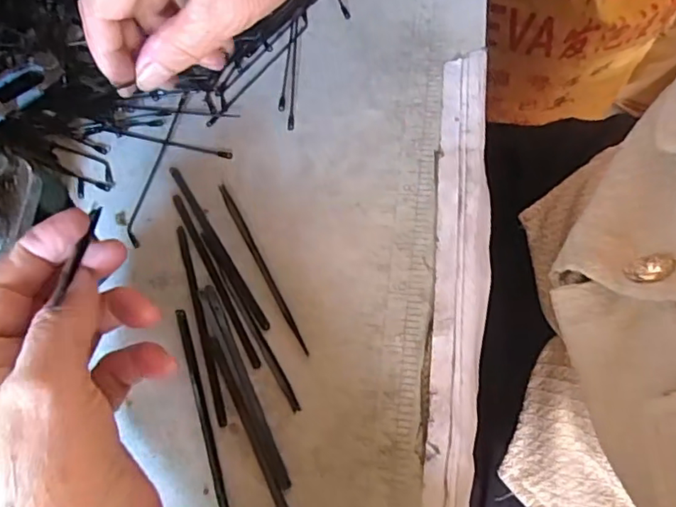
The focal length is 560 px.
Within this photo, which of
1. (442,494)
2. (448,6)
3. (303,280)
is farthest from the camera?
(448,6)

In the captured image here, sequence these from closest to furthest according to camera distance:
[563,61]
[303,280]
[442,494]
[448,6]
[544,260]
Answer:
[442,494]
[303,280]
[448,6]
[544,260]
[563,61]

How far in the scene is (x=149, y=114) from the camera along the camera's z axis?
30.4 cm

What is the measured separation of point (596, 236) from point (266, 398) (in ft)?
0.533

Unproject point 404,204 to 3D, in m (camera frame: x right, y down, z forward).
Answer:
(0.033, -0.024, 0.279)

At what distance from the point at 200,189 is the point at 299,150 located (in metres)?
0.055

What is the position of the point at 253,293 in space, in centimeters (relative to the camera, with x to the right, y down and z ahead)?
(-4.1, 1.9, 27.0)

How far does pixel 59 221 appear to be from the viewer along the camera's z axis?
0.208 meters

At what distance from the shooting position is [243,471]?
0.817ft

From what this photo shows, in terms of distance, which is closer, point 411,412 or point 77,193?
point 411,412

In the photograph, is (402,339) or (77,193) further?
(77,193)

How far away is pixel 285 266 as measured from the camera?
0.893ft

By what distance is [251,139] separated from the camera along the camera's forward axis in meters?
0.295

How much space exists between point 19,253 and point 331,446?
149mm

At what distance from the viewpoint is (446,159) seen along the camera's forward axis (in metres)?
0.282

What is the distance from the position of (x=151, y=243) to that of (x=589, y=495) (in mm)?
277

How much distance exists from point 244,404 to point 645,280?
0.176 m

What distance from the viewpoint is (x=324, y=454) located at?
248 mm

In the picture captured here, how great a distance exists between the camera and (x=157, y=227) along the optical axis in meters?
0.287

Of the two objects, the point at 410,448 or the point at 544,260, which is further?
the point at 544,260

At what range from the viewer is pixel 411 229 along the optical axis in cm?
27.5

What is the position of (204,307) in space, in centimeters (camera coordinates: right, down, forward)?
(-6.4, 2.6, 26.9)

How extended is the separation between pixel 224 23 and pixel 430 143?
115 millimetres
